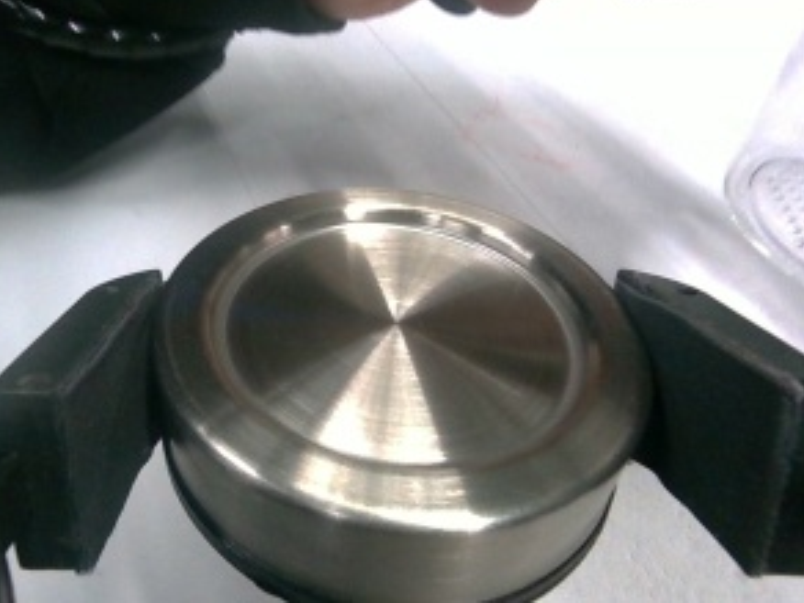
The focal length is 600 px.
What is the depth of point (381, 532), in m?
0.064
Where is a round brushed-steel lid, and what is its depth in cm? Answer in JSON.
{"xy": [403, 378], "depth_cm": 8.1}
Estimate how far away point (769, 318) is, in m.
0.181
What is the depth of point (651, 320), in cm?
8.5
